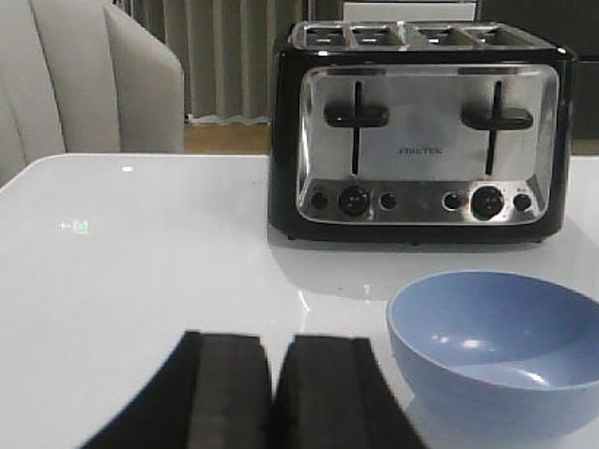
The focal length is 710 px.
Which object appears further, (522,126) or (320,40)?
(320,40)

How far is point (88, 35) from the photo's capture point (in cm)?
153.8

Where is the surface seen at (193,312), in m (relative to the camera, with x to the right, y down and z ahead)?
(-0.080, 0.066, 0.535)

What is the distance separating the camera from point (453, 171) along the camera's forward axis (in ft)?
2.039

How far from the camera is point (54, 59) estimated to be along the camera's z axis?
150.2cm

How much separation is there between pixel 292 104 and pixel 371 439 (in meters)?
0.535

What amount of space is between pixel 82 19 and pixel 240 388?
158.4 centimetres

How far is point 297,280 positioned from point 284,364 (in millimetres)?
480

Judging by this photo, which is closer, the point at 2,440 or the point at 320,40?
the point at 2,440

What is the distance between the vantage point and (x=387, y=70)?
1.950 ft

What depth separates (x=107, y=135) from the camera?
5.205ft

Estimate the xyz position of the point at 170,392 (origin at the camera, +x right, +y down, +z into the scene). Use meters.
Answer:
(-0.017, 0.022, 0.096)

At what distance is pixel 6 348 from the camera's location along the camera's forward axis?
0.484 metres

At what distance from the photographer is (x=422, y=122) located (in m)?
0.607

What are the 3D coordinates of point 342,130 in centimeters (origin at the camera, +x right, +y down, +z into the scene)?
(3.7, -8.0, 61.1)

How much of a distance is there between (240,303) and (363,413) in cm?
46.0

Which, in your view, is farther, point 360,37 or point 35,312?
point 360,37

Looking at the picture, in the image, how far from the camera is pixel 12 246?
0.649m

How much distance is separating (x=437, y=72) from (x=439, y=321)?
0.743 feet

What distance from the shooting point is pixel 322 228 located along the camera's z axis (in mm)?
634

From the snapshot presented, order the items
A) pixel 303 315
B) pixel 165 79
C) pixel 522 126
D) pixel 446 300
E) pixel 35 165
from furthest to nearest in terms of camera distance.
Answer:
1. pixel 165 79
2. pixel 35 165
3. pixel 522 126
4. pixel 303 315
5. pixel 446 300

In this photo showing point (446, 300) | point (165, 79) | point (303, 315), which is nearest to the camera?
point (446, 300)

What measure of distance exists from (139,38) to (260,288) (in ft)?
3.750
